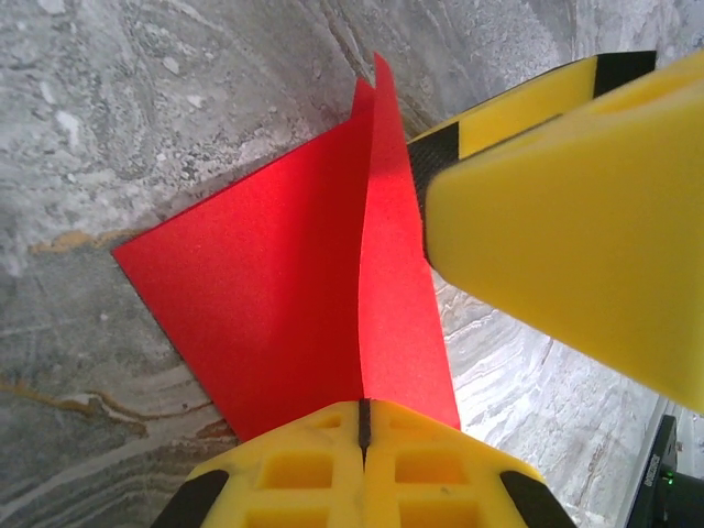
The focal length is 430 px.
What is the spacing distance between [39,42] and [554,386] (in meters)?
0.238

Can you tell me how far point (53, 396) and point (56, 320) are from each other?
1.2 centimetres

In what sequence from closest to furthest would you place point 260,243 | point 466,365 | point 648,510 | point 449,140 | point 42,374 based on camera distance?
point 42,374 < point 260,243 < point 449,140 < point 466,365 < point 648,510

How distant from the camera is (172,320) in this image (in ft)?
0.253

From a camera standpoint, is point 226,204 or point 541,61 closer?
point 226,204

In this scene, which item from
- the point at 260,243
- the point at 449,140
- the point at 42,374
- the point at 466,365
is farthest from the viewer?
the point at 466,365

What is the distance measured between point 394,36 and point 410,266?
6.5cm

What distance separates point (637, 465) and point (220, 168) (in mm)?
446

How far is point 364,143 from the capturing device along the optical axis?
0.351 ft

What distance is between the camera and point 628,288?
0.151 feet

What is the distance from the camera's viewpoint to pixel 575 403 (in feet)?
0.809

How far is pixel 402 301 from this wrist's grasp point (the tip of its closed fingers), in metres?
0.037

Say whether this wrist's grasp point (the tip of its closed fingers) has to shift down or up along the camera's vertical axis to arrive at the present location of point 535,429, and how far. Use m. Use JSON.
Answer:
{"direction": "down", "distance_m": 0.043}

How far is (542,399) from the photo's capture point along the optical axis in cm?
21.0

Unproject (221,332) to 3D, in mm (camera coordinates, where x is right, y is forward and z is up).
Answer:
(-26, 83, -13)

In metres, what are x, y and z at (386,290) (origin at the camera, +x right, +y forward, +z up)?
(0.008, 0.113, -0.007)

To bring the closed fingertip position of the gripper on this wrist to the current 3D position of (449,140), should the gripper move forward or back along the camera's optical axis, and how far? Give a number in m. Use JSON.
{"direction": "forward", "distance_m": 0.020}

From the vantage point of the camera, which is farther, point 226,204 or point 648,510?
point 648,510

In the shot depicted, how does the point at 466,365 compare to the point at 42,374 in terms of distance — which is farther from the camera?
the point at 466,365

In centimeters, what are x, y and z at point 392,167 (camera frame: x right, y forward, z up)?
(0.9, 11.2, 2.5)

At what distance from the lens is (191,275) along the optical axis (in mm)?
78

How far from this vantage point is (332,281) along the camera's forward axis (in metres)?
0.099

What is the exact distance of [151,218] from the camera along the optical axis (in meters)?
0.075

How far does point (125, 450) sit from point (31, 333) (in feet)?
0.083

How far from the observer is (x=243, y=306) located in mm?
85

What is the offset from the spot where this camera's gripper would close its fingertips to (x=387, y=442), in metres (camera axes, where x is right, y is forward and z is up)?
(0.004, -0.022, 0.006)
